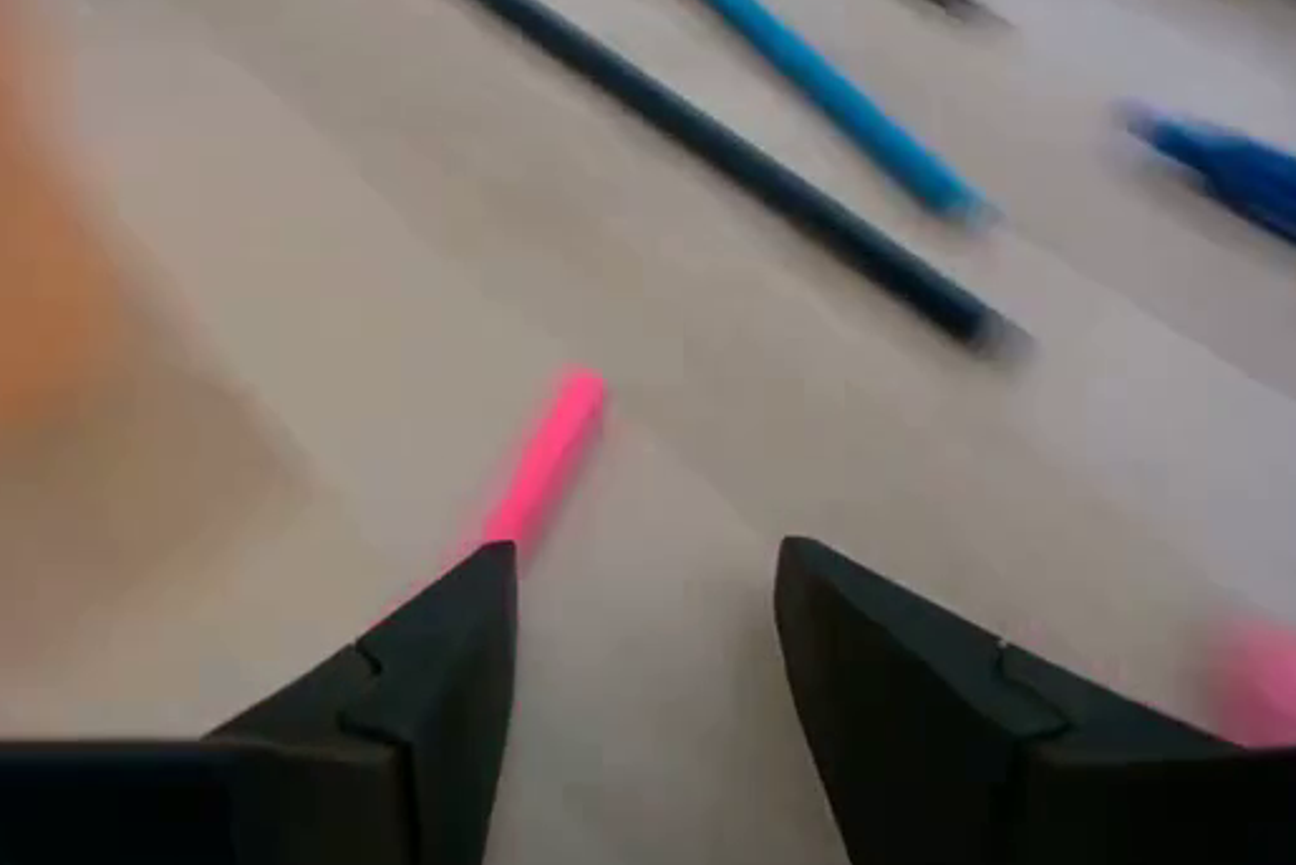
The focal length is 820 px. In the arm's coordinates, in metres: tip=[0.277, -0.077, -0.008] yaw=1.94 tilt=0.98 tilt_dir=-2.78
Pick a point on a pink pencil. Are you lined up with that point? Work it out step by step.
Pink pencil: at (543, 455)
Where the gripper would land if it went straight down: (636, 605)
Error right in the picture: about -0.014 m
Error up in the picture: about 0.026 m
Picture right, in the arm's axes = (cos(yaw), sin(yaw)) = (cos(1.94), sin(1.94)) = (-0.361, 0.933)
Picture up, in the arm's axes = (-sin(yaw), cos(yaw)) = (-0.933, -0.361)
Move = error right * picture right + error up * picture up = -0.014 * (-0.361, 0.933) + 0.026 * (-0.933, -0.361) = (-0.019, -0.022) m
Target = tip + move = (0.277, -0.077) + (-0.019, -0.022) = (0.258, -0.099) m
Length of the move = sqrt((-0.019)^2 + (-0.022)^2) = 0.029 m
Lined up (within 0.02 m)? 0.029 >= 0.02, so no
